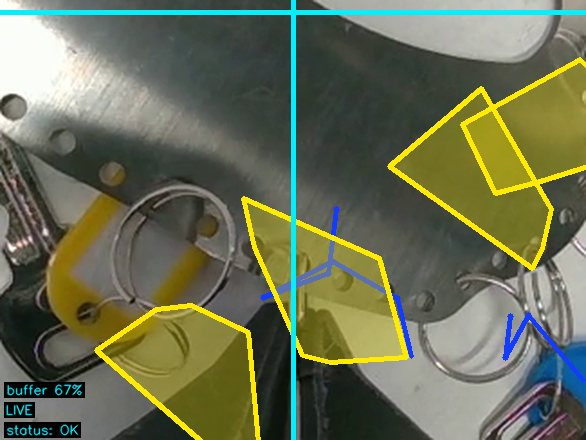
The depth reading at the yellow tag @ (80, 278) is 14 centimetres.
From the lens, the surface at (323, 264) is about 15 centimetres away.
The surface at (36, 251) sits 13 centimetres from the camera.
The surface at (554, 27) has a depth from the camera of 16 centimetres.
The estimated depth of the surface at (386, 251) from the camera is 15 centimetres.
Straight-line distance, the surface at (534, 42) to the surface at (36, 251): 11 centimetres.
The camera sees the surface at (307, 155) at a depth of 15 centimetres.
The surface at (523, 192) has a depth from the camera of 16 centimetres.
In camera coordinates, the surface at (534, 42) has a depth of 16 centimetres.
